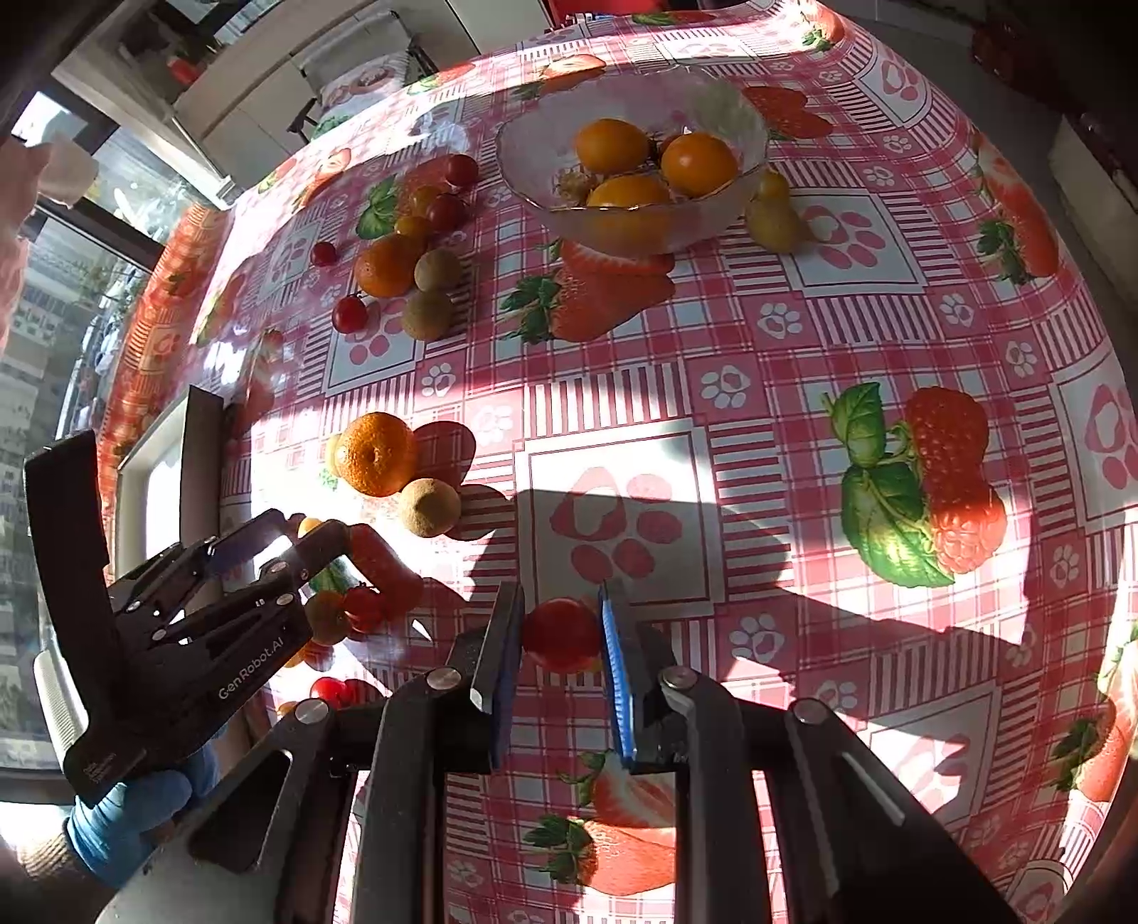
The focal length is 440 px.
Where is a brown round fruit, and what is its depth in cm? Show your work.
Position in the image: (428, 502)
Opposite edges: (429, 478), (429, 537)
Size in the image = 537 - 478 = 59 px
Actual size: about 2.3 cm
Depth = focal length * actual size / size in the image = 440 * 2.3 / 59 = 17.2 cm
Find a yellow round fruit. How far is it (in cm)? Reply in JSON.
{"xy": [610, 146], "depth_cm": 16.7}
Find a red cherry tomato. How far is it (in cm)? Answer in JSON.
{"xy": [562, 630], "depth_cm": 11.5}
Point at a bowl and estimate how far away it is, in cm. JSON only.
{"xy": [618, 235], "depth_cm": 15.0}
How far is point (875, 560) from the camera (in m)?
0.13
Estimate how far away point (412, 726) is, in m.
0.06
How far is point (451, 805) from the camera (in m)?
0.15
